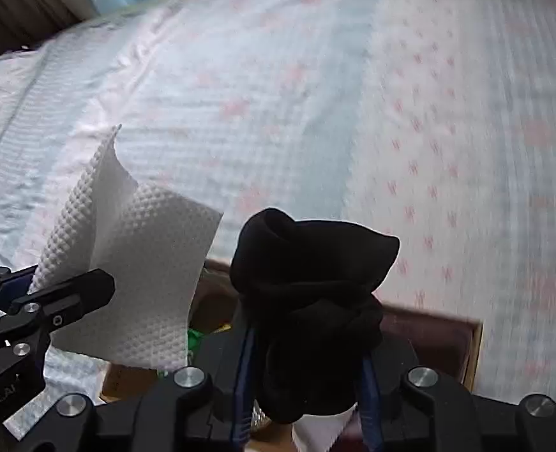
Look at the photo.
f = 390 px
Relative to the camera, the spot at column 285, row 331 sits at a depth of 8.2 cm.
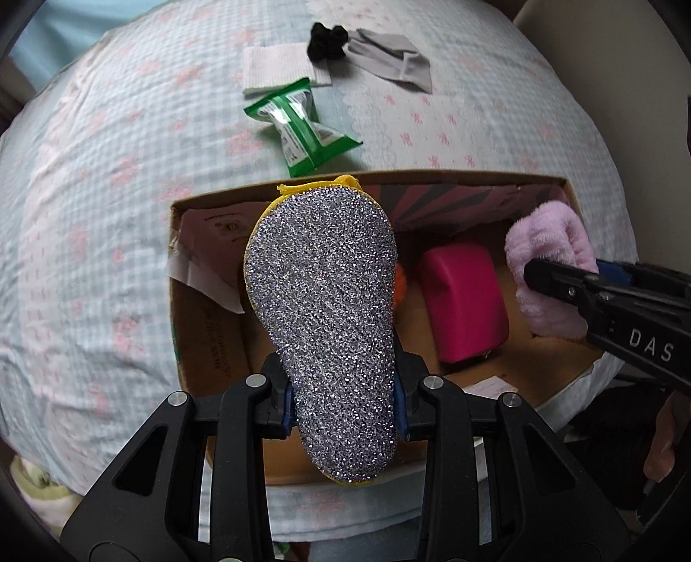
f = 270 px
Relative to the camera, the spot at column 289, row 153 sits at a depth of 21.3 cm.
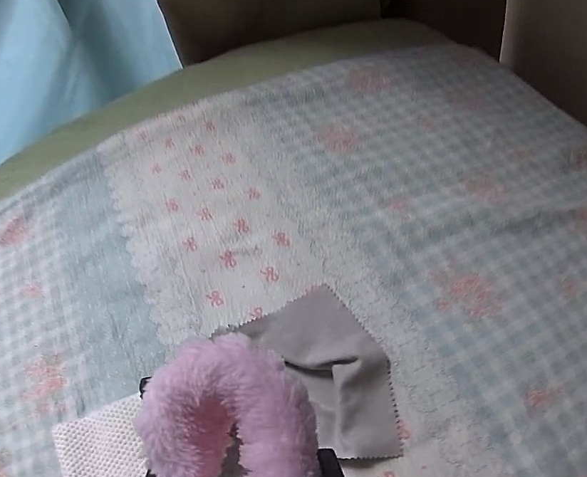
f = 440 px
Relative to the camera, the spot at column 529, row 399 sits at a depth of 26.1 cm.
